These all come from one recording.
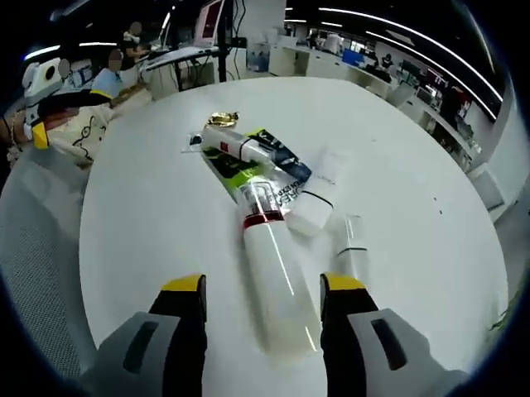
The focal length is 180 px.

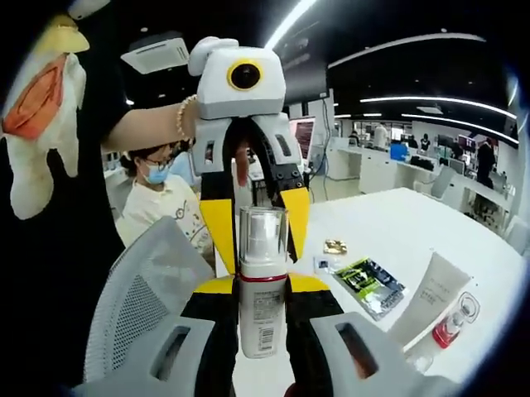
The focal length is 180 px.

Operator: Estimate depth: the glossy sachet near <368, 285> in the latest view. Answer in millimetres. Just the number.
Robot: 289
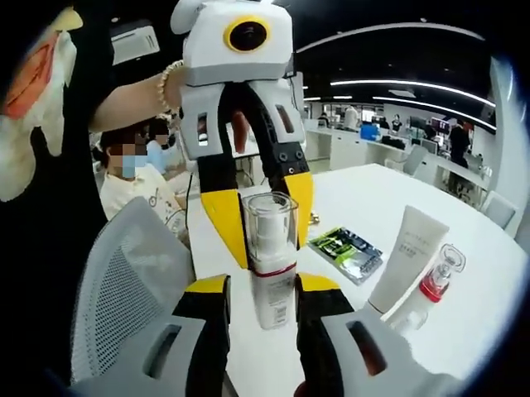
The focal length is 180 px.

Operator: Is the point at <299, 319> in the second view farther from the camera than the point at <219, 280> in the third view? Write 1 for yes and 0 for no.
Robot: 0
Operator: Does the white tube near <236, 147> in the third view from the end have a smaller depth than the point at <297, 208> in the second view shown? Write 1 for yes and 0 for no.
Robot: 0
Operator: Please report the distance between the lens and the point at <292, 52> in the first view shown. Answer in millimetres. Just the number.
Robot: 2573
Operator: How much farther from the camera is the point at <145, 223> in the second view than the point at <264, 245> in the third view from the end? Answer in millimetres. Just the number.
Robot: 430
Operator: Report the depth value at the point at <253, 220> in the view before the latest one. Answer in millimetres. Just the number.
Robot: 96
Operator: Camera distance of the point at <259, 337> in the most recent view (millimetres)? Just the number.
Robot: 194
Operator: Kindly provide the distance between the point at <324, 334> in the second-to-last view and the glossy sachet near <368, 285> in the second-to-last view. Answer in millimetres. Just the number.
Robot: 342
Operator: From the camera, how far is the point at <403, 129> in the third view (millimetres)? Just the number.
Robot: 3668
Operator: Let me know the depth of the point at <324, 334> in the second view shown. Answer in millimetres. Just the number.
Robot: 48
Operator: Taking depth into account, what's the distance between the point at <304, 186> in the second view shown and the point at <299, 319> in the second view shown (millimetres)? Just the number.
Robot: 89
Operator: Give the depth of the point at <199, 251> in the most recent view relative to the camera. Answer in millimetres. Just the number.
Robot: 376
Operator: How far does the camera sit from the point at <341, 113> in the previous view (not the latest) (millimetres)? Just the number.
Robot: 4647
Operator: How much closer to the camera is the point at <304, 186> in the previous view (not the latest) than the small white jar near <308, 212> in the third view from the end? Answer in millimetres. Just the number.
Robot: 47
